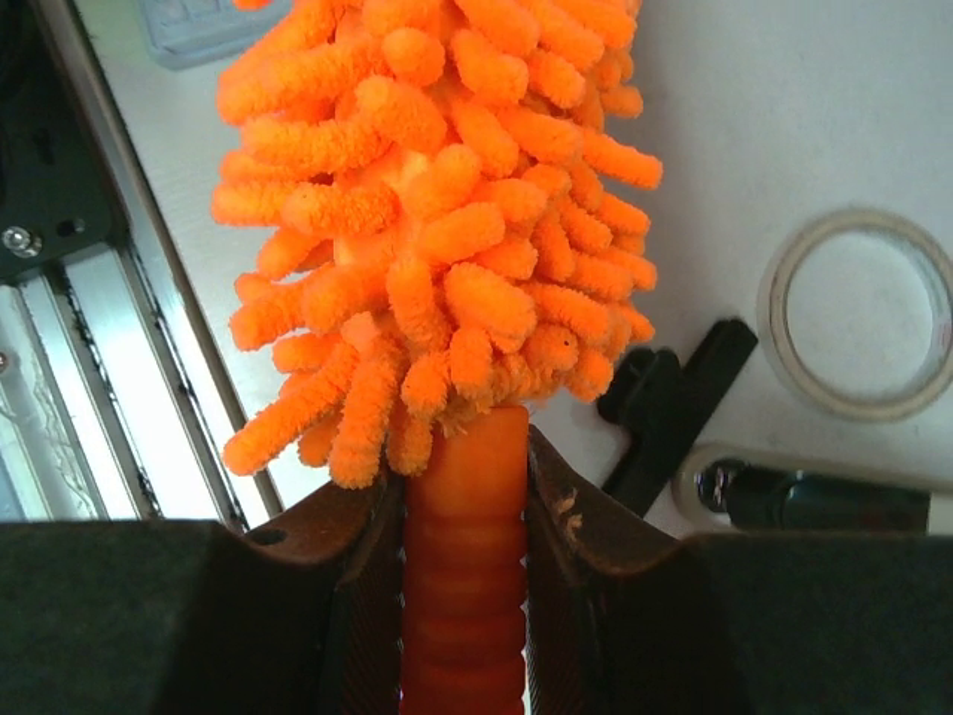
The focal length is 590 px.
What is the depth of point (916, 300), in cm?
26.6
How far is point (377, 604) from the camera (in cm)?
8.0
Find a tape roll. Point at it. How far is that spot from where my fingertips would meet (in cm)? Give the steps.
Where the fingertips would meet: at (468, 432), depth ≈ 14.9 cm
Tape roll: at (934, 376), depth ≈ 25.8 cm
Ahead = object depth - fingertip depth = 25.8 - 14.9 = 10.9 cm
Right of the fingertips ≈ 20.5 cm
Down from the fingertips ≈ -1.2 cm
Total distance = √(ahead² + right² + down²) = √(10.9² + 20.5² + (-1.2)²) = 23.2 cm
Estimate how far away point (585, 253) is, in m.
0.12
